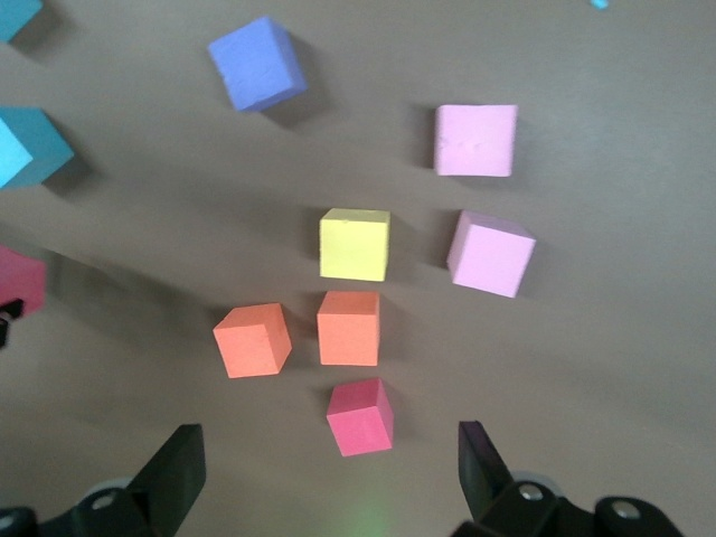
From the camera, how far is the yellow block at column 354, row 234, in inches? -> Close to 16.3 in.
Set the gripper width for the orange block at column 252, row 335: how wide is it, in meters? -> I'd put it at 0.081 m.
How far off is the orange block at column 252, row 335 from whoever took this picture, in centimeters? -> Maybe 46.0 cm.
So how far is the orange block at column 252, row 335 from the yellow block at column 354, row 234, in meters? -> Estimated: 0.157 m.
